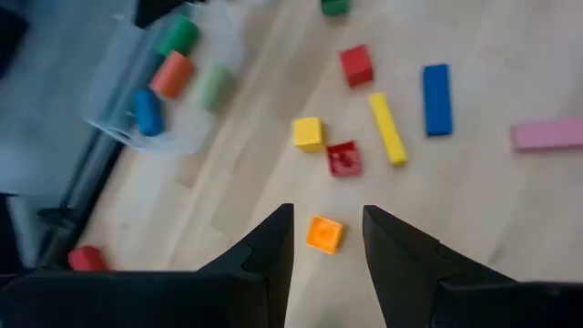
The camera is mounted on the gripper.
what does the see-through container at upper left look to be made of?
clear plastic
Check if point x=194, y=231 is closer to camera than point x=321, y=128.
No.
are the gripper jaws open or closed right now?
The gripper jaws are open.
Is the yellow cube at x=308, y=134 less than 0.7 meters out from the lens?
Yes.
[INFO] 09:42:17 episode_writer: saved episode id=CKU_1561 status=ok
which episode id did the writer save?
The saved episode id is CKU_1561.
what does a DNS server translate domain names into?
IP addresses
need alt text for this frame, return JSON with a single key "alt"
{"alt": "Wrist camera view of a black gripper above colorful blocks scattered on a pale surface"}
